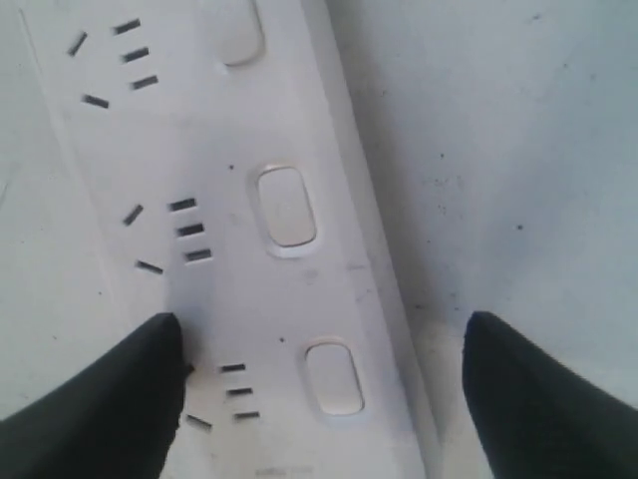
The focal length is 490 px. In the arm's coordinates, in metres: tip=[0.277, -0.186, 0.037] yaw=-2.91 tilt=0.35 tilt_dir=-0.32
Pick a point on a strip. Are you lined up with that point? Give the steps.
Strip: pixel (230, 289)
Where the gripper would land: (324, 348)
Error right in the image ~ -0.021 m
Error up in the image ~ 0.014 m
Image right, in the arm's axes = (cos(yaw), sin(yaw)) = (cos(-2.91), sin(-2.91)) = (-0.973, -0.230)
Image up, in the arm's axes = (-sin(yaw), cos(yaw)) = (0.230, -0.973)
Move = error right * image right + error up * image up = -0.021 * (-0.973, -0.230) + 0.014 * (0.230, -0.973) = (0.024, -0.009) m
Goal = tip + move = (0.277, -0.186) + (0.024, -0.009) = (0.301, -0.195) m
Distance to move = sqrt(0.024**2 + (-0.009)**2) = 0.026 m
Lined up (within 0.02 m)? 0.026 >= 0.02, so no
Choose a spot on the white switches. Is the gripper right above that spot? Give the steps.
White switches: pixel (286, 207)
Where the gripper would land: (324, 348)
Error right in the image ~ -0.007 m
Error up in the image ~ 0.035 m
Image right, in the arm's axes = (cos(yaw), sin(yaw)) = (cos(-2.91), sin(-2.91)) = (-0.973, -0.230)
Image up, in the arm's axes = (-sin(yaw), cos(yaw)) = (0.230, -0.973)
Move = error right * image right + error up * image up = -0.007 * (-0.973, -0.230) + 0.035 * (0.230, -0.973) = (0.015, -0.032) m
Goal = tip + move = (0.277, -0.186) + (0.015, -0.032) = (0.292, -0.218) m
Distance to move = sqrt(0.015**2 + (-0.032)**2) = 0.035 m
Lined up (within 0.02 m)? 0.035 >= 0.02, so no
